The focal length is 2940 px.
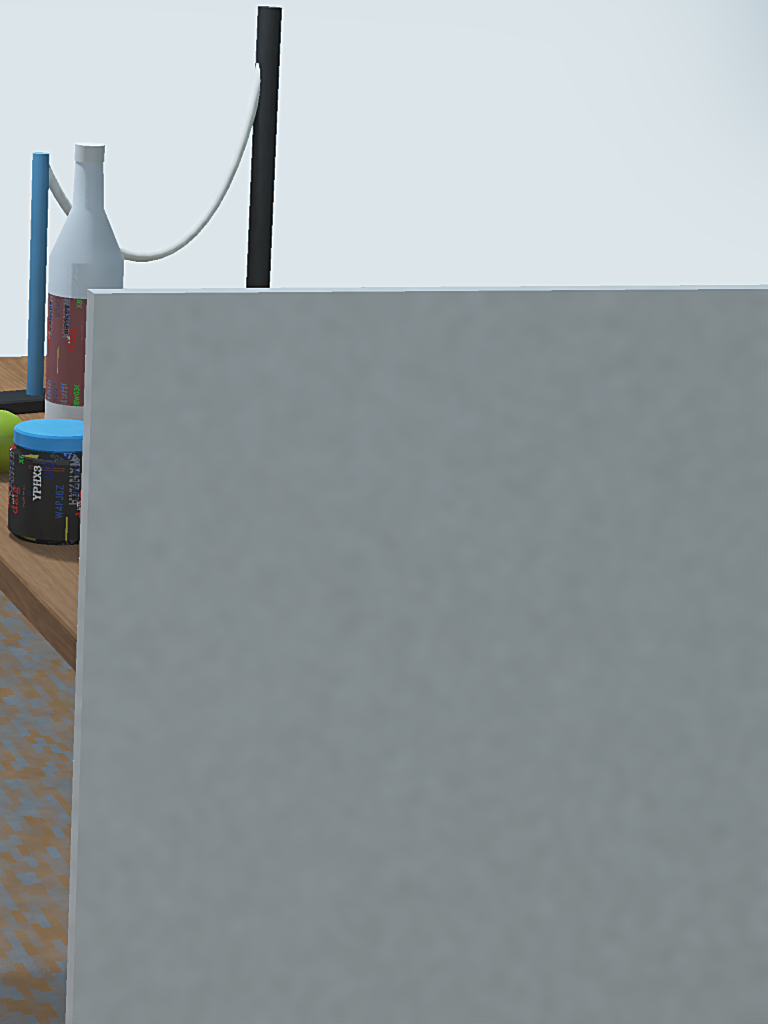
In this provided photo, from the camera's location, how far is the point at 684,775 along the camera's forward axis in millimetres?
2453

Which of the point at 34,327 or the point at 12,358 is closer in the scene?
the point at 34,327

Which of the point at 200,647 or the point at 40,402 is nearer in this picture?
the point at 200,647

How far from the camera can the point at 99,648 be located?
2.242 m

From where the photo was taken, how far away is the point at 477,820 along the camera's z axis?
94.22 inches

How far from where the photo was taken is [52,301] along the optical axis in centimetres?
296.7

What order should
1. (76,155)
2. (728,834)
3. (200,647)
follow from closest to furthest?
(200,647) → (728,834) → (76,155)

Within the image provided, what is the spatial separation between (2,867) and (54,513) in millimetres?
1877

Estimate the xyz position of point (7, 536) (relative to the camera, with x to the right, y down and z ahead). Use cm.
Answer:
(-33.2, 2.2, 259.8)

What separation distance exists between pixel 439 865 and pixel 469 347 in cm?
42.7

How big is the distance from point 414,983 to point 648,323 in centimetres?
57.1

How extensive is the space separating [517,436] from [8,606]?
11.614ft

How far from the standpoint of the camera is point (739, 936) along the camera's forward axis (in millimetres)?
2510

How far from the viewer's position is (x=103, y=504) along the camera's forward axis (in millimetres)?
2216

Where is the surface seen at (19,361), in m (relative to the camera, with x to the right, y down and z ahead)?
(-0.423, -0.175, 3.414)

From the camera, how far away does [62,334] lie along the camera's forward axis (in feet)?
9.723

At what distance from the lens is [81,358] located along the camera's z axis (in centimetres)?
296.4
